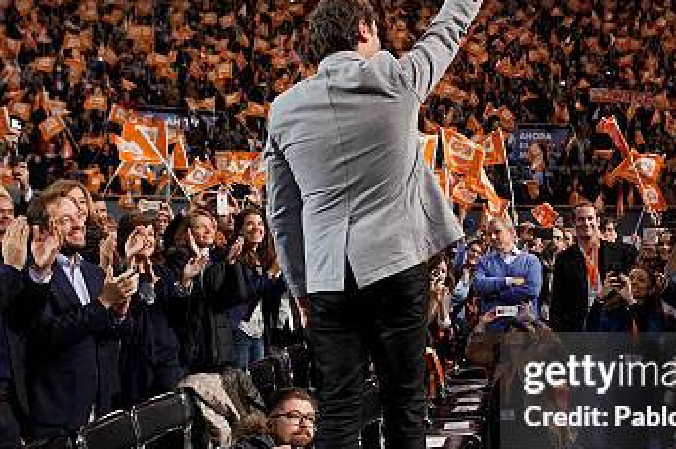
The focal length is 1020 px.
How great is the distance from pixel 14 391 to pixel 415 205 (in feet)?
7.72

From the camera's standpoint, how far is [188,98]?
644 inches

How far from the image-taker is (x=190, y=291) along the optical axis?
605 cm

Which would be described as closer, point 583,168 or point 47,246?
point 47,246

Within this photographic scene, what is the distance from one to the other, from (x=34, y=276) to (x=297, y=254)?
1871 millimetres

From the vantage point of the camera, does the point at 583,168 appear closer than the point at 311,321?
No

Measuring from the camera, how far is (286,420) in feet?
14.5

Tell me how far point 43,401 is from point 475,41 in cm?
1683

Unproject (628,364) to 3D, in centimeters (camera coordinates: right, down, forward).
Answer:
(197, 95, 685)

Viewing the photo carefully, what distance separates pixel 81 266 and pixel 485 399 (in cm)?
309

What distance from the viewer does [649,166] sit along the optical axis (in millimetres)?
13223

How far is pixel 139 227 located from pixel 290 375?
76.2 inches

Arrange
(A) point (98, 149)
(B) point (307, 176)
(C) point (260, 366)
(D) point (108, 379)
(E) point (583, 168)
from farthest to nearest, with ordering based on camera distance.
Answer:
(E) point (583, 168) → (A) point (98, 149) → (C) point (260, 366) → (D) point (108, 379) → (B) point (307, 176)

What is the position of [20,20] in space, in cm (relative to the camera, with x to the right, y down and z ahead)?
(-472, -303, 1562)

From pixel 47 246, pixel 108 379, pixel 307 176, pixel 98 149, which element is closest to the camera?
pixel 307 176

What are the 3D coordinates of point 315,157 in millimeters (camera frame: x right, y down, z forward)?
(-56, -170, 2598)

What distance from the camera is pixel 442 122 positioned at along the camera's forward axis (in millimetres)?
17214

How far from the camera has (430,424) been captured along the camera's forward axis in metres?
5.84

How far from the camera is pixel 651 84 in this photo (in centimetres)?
1862

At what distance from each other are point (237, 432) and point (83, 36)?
41.4 ft

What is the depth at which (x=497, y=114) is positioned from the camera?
17590 millimetres

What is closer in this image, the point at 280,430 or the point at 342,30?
the point at 342,30

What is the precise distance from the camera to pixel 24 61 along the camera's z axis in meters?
15.1
